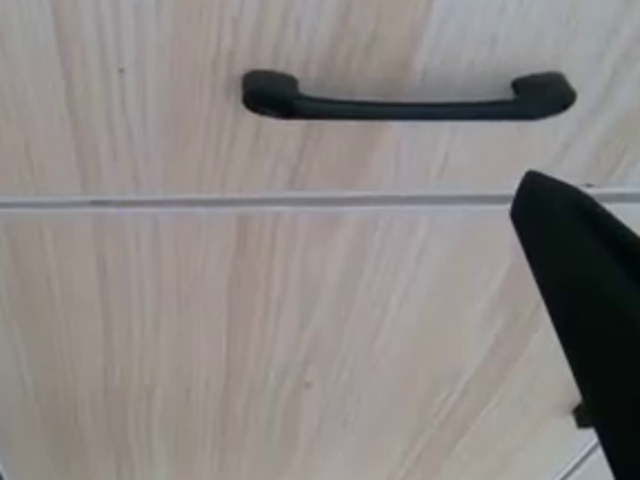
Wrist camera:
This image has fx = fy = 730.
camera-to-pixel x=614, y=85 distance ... 35 centimeters
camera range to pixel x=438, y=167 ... 37 centimeters
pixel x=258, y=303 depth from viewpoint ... 44 centimeters
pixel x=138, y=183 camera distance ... 34 centimeters
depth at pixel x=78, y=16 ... 26 centimeters
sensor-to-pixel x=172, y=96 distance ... 30 centimeters
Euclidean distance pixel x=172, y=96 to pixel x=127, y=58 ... 3 centimeters
